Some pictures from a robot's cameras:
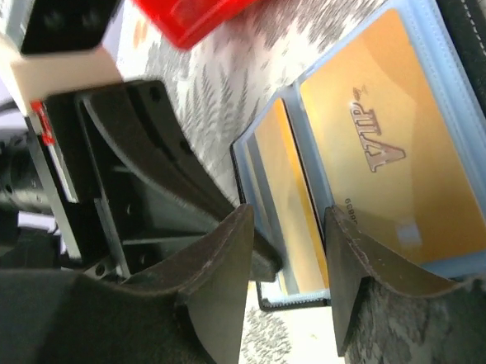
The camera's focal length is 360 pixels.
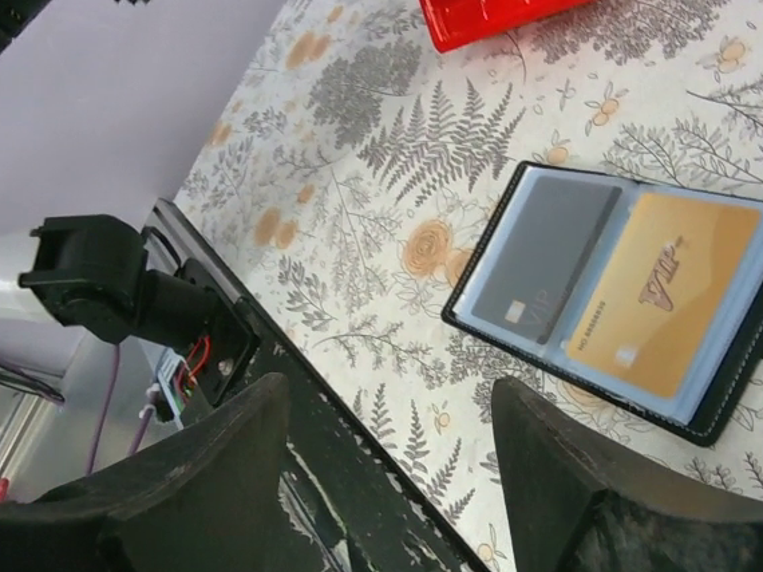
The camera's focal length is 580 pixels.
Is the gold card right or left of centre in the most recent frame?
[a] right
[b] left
a

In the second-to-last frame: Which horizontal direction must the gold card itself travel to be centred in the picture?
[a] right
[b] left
b

